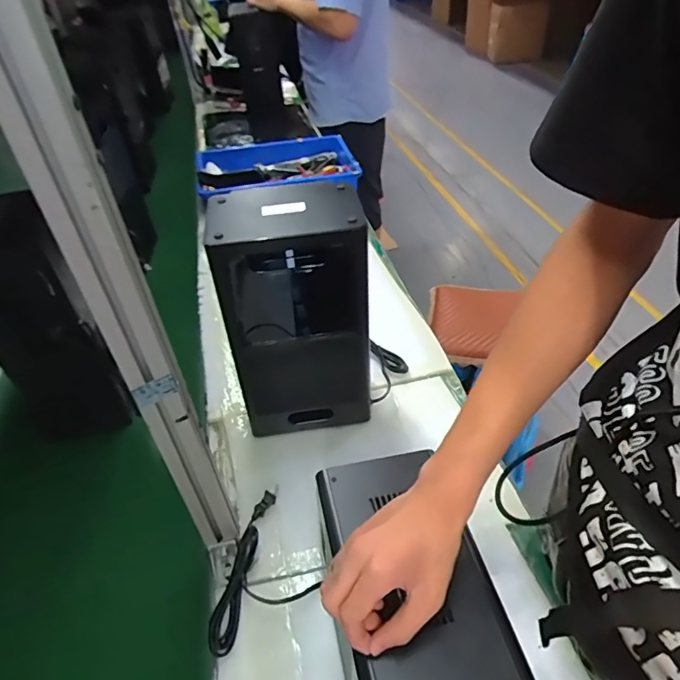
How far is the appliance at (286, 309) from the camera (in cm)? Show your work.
Edges: (281, 185), (315, 429)
True size ≈ 36.1 cm
Apparent size = √((315 − 281)² + (429 − 185)²) = 246 px
Focal length ≈ 510 px
Distance from the camera = focal length × true size / apparent size = 510 × 36.1 / 246 = 74.8 cm
